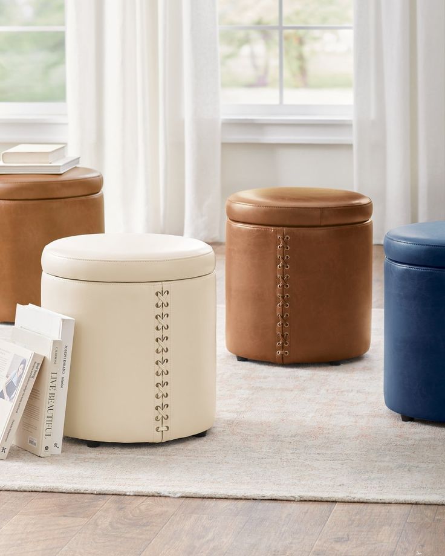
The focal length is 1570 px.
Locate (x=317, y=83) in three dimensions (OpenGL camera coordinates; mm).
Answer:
(511, 1051, -8493)

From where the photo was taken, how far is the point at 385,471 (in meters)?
3.32

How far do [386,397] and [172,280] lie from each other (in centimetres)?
72

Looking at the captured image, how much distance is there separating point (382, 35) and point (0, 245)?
121 inches

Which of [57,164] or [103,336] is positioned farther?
[57,164]

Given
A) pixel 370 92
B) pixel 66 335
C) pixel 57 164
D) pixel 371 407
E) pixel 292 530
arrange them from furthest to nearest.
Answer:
pixel 370 92, pixel 57 164, pixel 371 407, pixel 66 335, pixel 292 530

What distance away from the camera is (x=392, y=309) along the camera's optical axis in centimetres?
373

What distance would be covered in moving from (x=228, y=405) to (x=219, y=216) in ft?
13.4

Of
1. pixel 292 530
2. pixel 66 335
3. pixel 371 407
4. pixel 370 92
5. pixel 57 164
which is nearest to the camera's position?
pixel 292 530

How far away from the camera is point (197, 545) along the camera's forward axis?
9.12 ft

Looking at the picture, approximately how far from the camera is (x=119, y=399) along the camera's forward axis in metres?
3.44

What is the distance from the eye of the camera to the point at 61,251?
140 inches

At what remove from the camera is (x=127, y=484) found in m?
3.19

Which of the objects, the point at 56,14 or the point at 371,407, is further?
the point at 56,14

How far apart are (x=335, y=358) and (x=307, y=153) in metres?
3.64

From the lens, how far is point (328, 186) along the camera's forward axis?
26.6ft

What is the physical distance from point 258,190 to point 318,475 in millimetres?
1788

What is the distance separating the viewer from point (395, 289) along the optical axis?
3.69m

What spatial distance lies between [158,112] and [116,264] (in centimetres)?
489

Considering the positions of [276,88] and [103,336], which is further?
[276,88]

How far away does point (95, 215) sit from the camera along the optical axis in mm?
5455

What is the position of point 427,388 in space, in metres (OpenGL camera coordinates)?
(0.48, -0.26, -3.65)

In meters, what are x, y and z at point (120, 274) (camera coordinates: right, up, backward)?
(-0.22, 0.01, -3.40)
